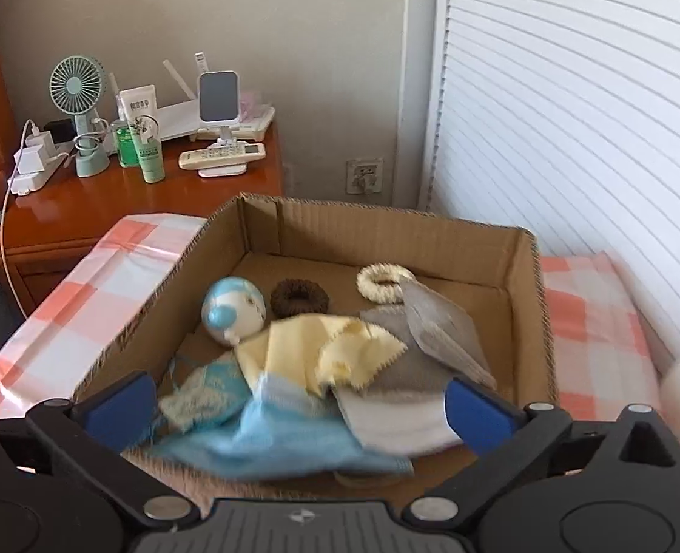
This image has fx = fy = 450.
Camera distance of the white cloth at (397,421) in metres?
0.260 meters
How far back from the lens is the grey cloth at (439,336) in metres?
0.274 meters
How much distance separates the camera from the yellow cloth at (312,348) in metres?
0.290 meters
